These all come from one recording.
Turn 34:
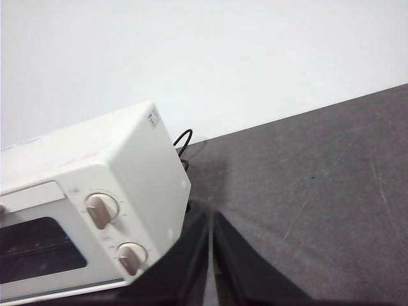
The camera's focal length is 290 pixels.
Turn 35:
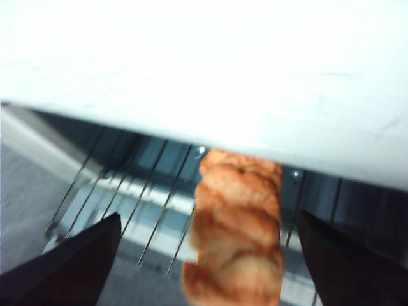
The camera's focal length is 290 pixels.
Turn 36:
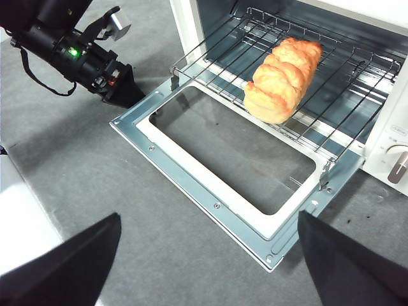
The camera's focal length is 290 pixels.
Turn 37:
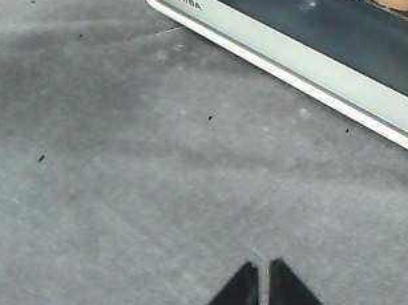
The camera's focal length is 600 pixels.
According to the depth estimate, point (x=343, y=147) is 0.40 metres from the camera.
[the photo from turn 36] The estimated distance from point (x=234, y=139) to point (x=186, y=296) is 0.21 metres.
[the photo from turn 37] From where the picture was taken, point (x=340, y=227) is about 0.37 metres away.
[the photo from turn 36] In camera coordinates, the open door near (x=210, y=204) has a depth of 0.33 metres.
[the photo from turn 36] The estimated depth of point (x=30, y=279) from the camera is 0.07 metres.
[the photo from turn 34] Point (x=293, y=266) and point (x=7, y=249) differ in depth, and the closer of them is point (x=293, y=266).
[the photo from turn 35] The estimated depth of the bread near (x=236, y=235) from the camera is 0.15 metres.
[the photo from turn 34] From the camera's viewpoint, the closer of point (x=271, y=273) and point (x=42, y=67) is point (x=271, y=273).
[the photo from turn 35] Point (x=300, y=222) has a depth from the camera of 0.12 metres.
